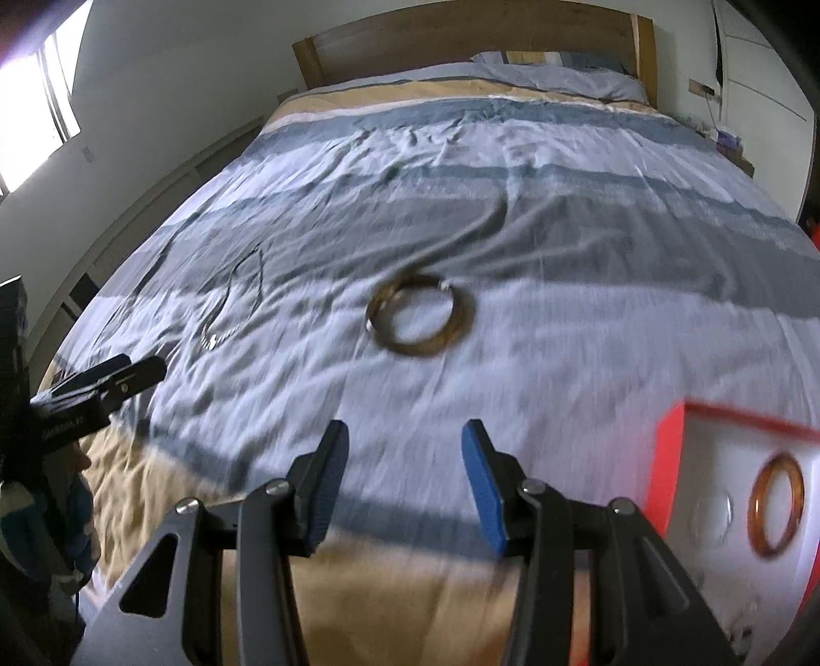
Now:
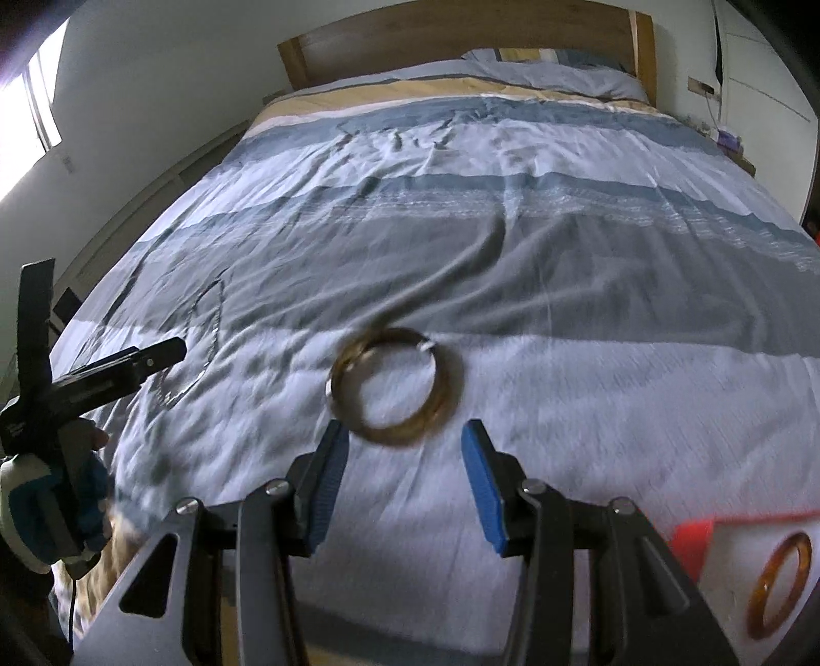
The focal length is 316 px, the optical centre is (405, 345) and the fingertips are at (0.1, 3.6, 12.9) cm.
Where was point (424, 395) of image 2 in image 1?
[444, 321]
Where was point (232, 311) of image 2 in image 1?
[274, 270]
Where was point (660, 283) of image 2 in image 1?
[637, 247]
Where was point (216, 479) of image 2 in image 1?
[262, 397]
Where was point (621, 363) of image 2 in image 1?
[601, 300]
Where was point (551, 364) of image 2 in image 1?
[543, 299]
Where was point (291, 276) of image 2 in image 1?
[327, 242]
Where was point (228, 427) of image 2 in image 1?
[275, 355]
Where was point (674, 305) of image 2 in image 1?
[648, 262]
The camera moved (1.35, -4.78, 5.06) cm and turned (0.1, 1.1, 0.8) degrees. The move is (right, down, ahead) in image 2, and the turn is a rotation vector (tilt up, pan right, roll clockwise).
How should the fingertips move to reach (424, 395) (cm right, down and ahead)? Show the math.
In image 1: (444, 321)
Lens distortion: small
Without the rotation = (444, 321) rotated by (-0.1, -1.1, -0.8) degrees = (438, 321)
Shift in y = 321 - 395 = -74 px
Pixels from centre = 321 - 345 = -24 px
Depth = (focal length · move down - pixels from centre · move ahead) / shift = (316 · (-4.78) - (-24) · 5.06) / (-74) = (-1510.48 - (-121.44)) / (-74) = -1389.04 / (-74) = 18.8 cm
Right of the camera = (x - centre x) · depth / focal length = (424 - 405) · 18.8 / 316 = 1.1 cm
Down from the camera = (y - centre y) · depth / focal length = (395 - 345) · 18.8 / 316 = 3.0 cm
From the fingertips = (right, down, depth) - fingertips = (1.1, 3.0, 18.8) - (0.1, 3.6, 12.9) = (1.0, -0.6, 5.9) cm
Would the fingertips close on that exact spot? no
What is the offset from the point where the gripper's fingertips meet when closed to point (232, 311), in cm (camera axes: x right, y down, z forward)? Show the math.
In image 1: (274, 270)
Lens distortion: too large to triangulate
Depth by eye ≈ 27.2 cm
Right of the camera ≈ -16.8 cm
Down from the camera ≈ -3.3 cm
From the fingertips = (right, down, depth) - fingertips = (-16.8, -3.3, 27.2) - (0.1, 3.6, 12.9) = (-16.9, -6.9, 14.3) cm
Would the fingertips close on that exact spot? no
